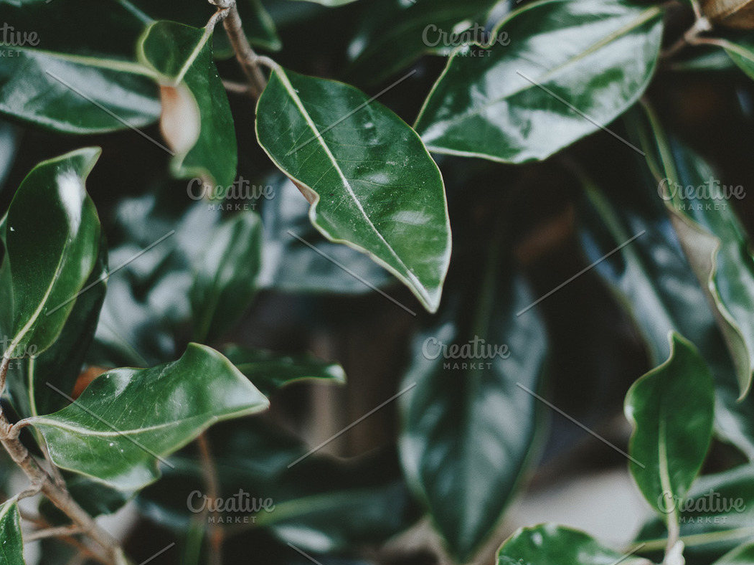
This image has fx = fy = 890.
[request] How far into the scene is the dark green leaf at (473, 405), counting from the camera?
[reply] 551 millimetres
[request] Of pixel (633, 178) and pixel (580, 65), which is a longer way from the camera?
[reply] pixel (633, 178)
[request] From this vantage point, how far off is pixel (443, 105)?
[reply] 416 millimetres
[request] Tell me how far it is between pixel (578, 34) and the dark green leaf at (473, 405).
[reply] 242 millimetres
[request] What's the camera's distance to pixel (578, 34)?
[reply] 450 millimetres
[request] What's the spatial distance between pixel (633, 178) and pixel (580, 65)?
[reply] 123 millimetres
